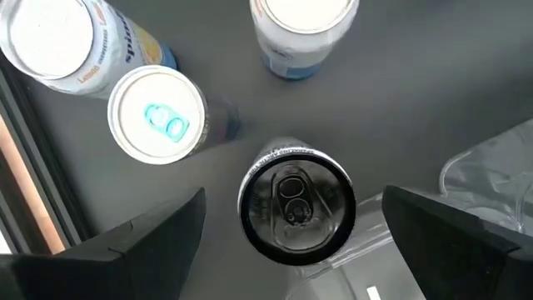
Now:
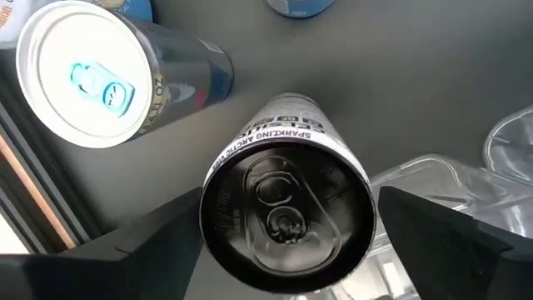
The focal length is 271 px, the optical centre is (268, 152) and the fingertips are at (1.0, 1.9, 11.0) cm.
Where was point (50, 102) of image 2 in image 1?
[125, 131]
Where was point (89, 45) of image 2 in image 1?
[162, 93]
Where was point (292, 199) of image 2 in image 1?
[303, 193]
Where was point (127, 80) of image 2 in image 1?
[185, 117]
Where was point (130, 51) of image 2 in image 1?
[188, 98]
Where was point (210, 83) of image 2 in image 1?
[227, 126]
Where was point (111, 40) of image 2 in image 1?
[178, 91]
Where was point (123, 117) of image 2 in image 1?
[178, 142]
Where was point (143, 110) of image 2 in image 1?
[194, 137]
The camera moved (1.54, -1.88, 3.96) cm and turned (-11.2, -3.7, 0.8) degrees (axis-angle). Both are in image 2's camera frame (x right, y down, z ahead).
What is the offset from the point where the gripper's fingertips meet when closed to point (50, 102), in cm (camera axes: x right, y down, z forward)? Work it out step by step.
In image 1: (125, 131)
Lens distortion: small
Corrected for the turn = (125, 131) rotated by (11.2, 3.7, -0.8) degrees = (142, 80)
Disparity in x = 142 − 50 = 92 px
Pixels from centre = 142 − 268 = -126 px
Depth = (focal length × move right − pixels from centre × move ahead) ÷ disparity = (271 × 1.54 − (-126) × 3.96) ÷ 92 = (417.34 − (-498.96)) ÷ 92 = 916.3 ÷ 92 = 10.0 cm
Right of the camera = (x − centre x) × depth ÷ focal length = (50 − 268) × 10.0 ÷ 271 = -8.0 cm
Down from the camera = (y − centre y) × depth ÷ focal length = (102 − 152) × 10.0 ÷ 271 = -1.8 cm
Offset = (right, down, depth) − fingertips = (-8.0, -1.8, 10.0) − (1.0, 1.9, 11.0) = (-9.0, -3.7, -1.0) cm
Would the fingertips close on that exact spot? no
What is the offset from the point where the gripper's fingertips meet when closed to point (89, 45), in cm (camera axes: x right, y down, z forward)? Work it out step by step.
In image 1: (162, 93)
Lens distortion: small
Corrected for the turn = (162, 93) rotated by (11.2, 3.7, -0.8) degrees = (175, 38)
Disparity in x = 175 − 89 = 86 px
Pixels from centre = 175 − 268 = -93 px
Depth = (focal length × move right − pixels from centre × move ahead) ÷ disparity = (271 × 1.54 − (-93) × 3.96) ÷ 86 = (417.34 − (-368.28)) ÷ 86 = 785.62 ÷ 86 = 9.1 cm
Right of the camera = (x − centre x) × depth ÷ focal length = (89 − 268) × 9.1 ÷ 271 = -6.0 cm
Down from the camera = (y − centre y) × depth ÷ focal length = (45 − 152) × 9.1 ÷ 271 = -3.6 cm
Offset = (right, down, depth) − fingertips = (-6.0, -3.6, 9.1) − (1.0, 1.9, 11.0) = (-7.0, -5.5, -1.9) cm
Would the fingertips close on that exact spot? no
